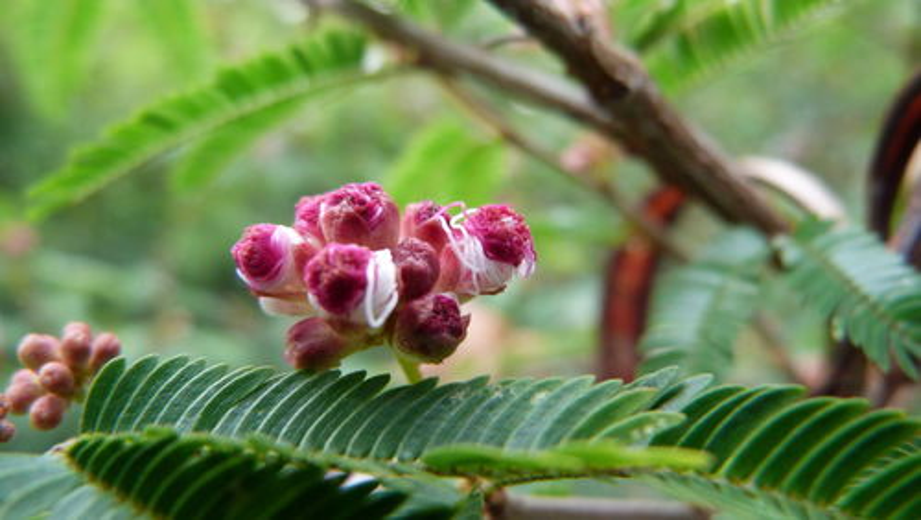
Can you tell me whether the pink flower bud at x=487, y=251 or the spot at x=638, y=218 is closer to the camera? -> the pink flower bud at x=487, y=251
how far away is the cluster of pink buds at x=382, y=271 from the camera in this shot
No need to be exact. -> 8 cm
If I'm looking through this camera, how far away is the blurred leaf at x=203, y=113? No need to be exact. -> 12 cm
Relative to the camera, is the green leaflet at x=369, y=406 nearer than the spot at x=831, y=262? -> yes
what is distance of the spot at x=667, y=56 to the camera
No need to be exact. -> 13 cm
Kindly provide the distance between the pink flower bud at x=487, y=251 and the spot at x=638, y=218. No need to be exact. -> 7 cm
